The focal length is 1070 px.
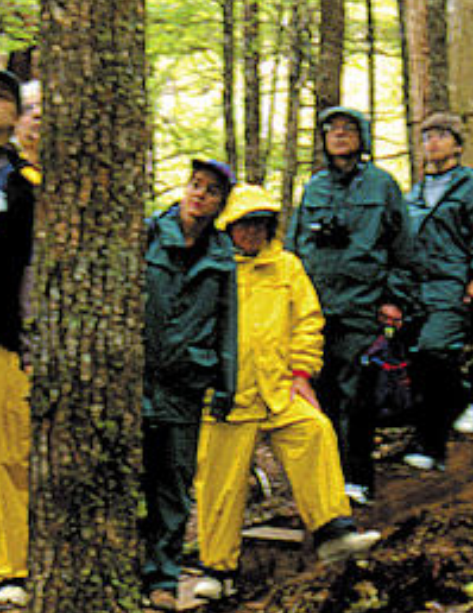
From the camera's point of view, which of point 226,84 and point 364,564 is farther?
point 226,84

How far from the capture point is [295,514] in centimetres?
628

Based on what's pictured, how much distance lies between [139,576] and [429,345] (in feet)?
11.7

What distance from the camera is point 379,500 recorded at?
19.8ft

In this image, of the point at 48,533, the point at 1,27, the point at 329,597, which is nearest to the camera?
the point at 48,533

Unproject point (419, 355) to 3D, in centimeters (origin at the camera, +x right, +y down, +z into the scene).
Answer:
(114, 30, 658)

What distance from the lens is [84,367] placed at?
10.9 ft

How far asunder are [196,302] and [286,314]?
2.07 ft

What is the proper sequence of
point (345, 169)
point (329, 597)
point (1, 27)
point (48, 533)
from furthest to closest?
point (1, 27) → point (345, 169) → point (329, 597) → point (48, 533)

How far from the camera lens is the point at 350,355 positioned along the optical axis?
19.9 ft

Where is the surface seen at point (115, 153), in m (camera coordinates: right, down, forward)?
(-0.37, -0.47, 3.38)

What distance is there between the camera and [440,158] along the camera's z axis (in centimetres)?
691

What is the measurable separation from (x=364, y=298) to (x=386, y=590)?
1.82 metres

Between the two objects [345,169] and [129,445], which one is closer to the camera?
[129,445]

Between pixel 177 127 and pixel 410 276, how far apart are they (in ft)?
20.8

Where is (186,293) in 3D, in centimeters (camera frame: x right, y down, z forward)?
(-24, -6, 525)

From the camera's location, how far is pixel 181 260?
5.28m

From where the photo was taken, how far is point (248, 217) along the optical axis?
5533 millimetres

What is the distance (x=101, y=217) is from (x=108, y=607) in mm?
1198

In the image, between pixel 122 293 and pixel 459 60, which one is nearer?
pixel 122 293

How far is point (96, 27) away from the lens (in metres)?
3.40

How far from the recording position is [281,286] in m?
5.71

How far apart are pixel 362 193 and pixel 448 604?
99.1 inches
